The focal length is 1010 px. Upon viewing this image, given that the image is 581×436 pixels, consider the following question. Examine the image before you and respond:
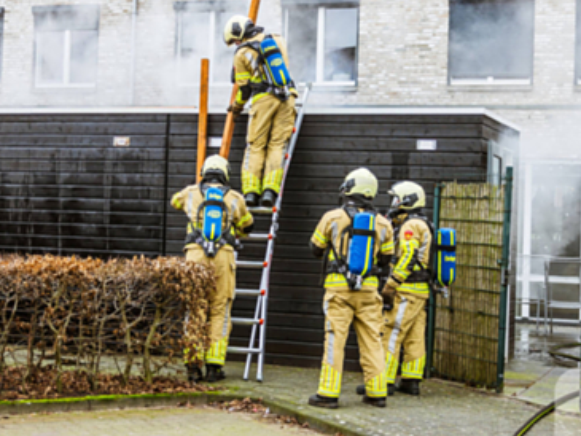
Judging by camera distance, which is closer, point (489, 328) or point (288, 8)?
point (489, 328)

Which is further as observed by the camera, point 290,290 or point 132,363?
point 290,290

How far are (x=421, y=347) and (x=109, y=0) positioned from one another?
39.0 feet

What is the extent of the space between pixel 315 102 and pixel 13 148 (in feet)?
23.1

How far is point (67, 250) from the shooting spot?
39.8 ft

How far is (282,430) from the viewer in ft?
25.9

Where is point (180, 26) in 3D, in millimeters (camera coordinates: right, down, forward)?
(-2062, -3602, 18742)

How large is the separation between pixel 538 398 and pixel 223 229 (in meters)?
3.34

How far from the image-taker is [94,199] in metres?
12.1

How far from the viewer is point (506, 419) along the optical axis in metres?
8.40

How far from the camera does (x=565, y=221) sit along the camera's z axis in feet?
56.6

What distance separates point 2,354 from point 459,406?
3.93 m

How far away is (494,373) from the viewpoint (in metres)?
9.89

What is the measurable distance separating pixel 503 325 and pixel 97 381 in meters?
3.91

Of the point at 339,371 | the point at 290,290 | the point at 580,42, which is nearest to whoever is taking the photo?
the point at 339,371

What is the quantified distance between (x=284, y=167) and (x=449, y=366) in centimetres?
269

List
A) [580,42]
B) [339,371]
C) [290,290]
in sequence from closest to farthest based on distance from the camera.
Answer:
[339,371] → [290,290] → [580,42]

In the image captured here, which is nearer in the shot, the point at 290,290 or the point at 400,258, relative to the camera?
the point at 400,258

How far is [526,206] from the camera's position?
56.8 ft

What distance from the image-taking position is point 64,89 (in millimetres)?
19501

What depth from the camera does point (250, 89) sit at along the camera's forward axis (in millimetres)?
10296

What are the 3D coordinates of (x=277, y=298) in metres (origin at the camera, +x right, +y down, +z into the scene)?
(-0.14, 0.89, 11.27)

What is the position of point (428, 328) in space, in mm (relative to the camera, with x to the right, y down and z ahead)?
(1461, 1166, 10807)
